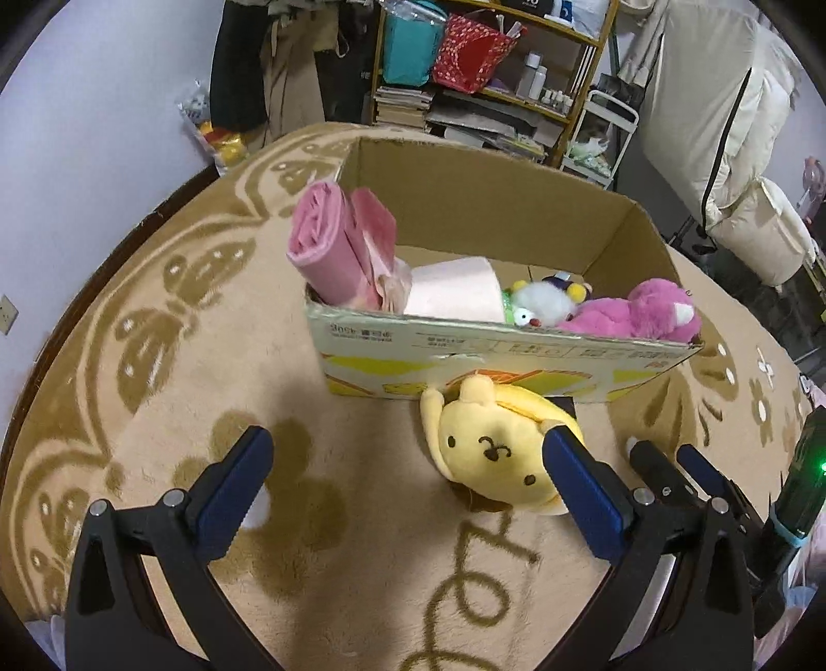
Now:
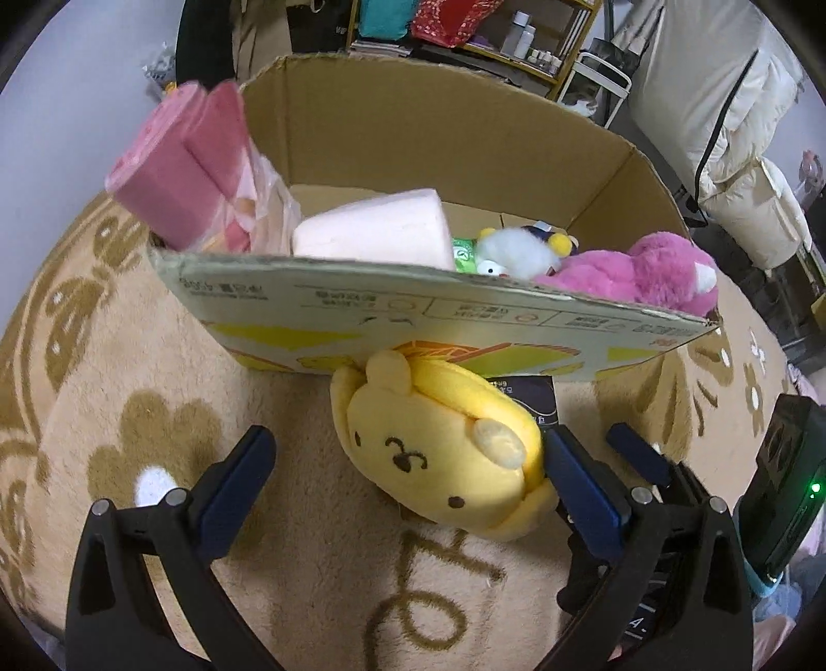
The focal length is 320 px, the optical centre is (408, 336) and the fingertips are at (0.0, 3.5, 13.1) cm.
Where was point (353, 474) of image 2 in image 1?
[424, 475]
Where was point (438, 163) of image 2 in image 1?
[479, 227]
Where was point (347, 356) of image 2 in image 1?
[423, 383]
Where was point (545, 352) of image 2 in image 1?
[566, 376]
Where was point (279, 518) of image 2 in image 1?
[360, 513]
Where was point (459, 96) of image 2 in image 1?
[497, 174]
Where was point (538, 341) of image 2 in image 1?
[561, 368]
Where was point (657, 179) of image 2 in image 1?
[654, 230]
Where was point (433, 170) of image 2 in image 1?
[476, 232]
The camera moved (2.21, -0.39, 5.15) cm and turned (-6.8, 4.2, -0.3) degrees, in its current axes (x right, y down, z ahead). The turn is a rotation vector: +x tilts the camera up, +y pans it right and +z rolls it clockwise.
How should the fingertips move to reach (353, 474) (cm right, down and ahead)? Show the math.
Same point in image 1: (424, 475)
Lens distortion: too large to triangulate
Depth ≈ 15.0 cm
Right of the camera ≈ -2.8 cm
Down from the camera ≈ 7.0 cm
Offset = (right, down, depth) - fingertips = (-2.8, 7.0, 15.0) - (0.0, 3.5, 13.1) = (-2.8, 3.5, 1.9) cm
Would closing now pinch that exact spot? no
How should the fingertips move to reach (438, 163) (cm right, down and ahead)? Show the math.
Same point in image 1: (479, 227)
Lens distortion: too large to triangulate
Depth ≈ 19.7 cm
Right of the camera ≈ 2.0 cm
Down from the camera ≈ -12.0 cm
Offset = (right, down, depth) - fingertips = (2.0, -12.0, 19.7) - (0.0, 3.5, 13.1) = (2.0, -15.5, 6.6) cm
Would closing now pinch that exact spot? no
